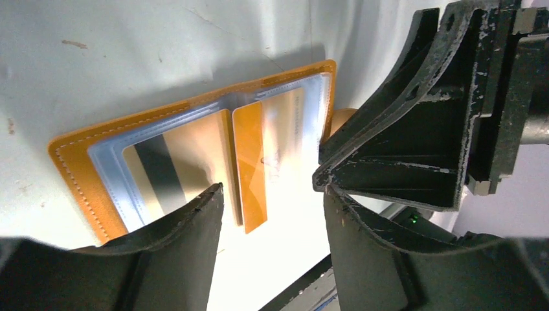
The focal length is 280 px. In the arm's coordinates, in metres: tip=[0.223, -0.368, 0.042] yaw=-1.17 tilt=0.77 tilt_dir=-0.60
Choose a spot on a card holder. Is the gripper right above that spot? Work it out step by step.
Card holder: pixel (92, 152)
Going straight down, the gripper lands at: (241, 168)
Error right in the picture: about -0.071 m
Error up in the picture: about 0.035 m
Picture right, in the arm's axes = (cos(yaw), sin(yaw)) = (cos(-1.17), sin(-1.17)) = (0.390, -0.921)
Picture up, in the arm's axes = (-sin(yaw), cos(yaw)) = (0.921, 0.390)
Move = error right * picture right + error up * picture up = -0.071 * (0.390, -0.921) + 0.035 * (0.921, 0.390) = (0.005, 0.079) m
Target = tip + move = (0.223, -0.368) + (0.005, 0.079) = (0.228, -0.289) m
Distance to move = sqrt(0.005^2 + 0.079^2) = 0.079 m
Lined up (within 0.02 m)? 0.079 >= 0.02, so no
